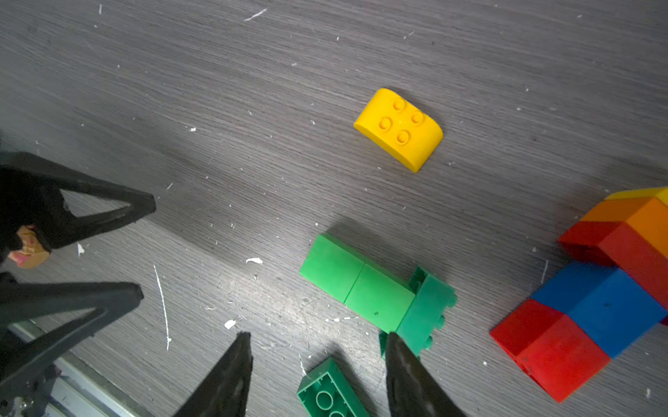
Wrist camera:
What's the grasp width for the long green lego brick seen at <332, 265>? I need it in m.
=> 0.037
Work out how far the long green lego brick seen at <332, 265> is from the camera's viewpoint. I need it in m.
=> 0.164
